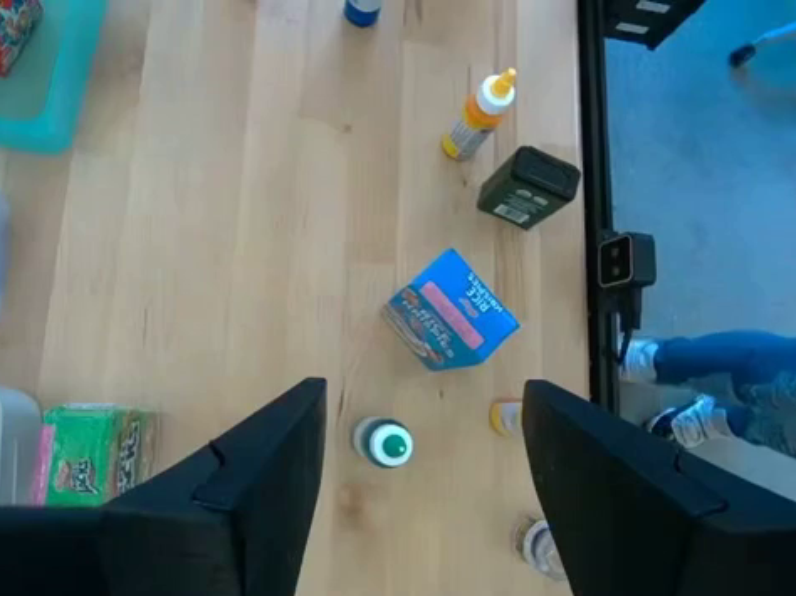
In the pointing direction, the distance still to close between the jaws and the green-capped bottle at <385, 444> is 21.6 centimeters.
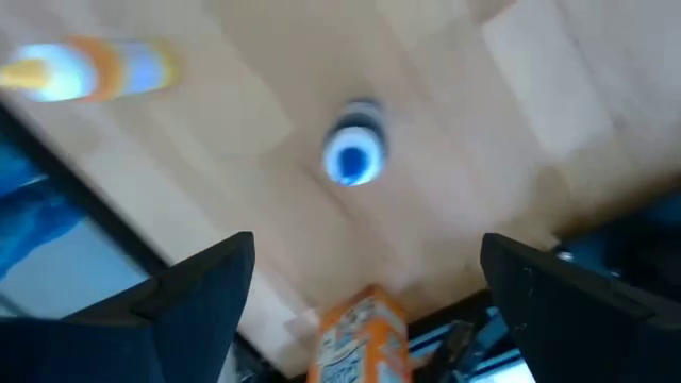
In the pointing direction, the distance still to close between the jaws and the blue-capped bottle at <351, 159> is 6.7 centimeters.
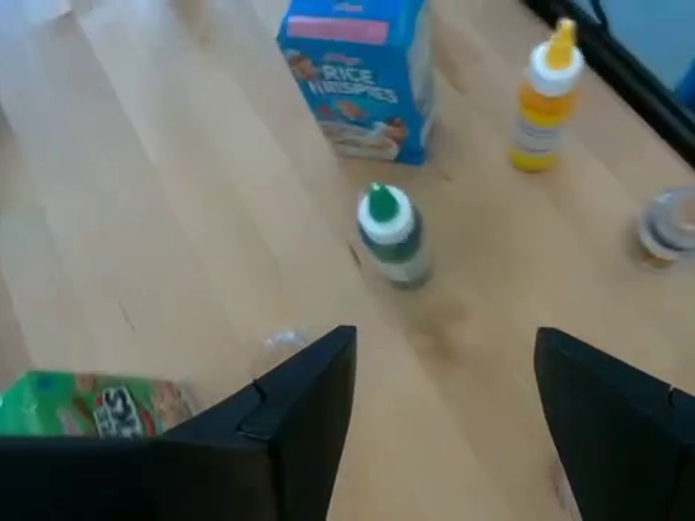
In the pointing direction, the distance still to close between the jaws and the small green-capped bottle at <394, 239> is 13.1 centimeters.
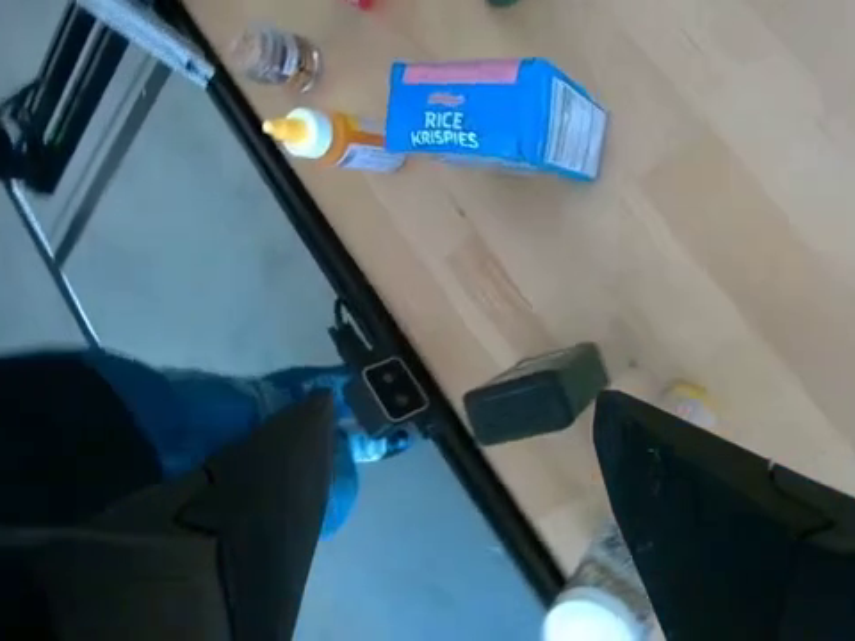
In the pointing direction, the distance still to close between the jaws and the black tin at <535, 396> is 16.6 centimeters.
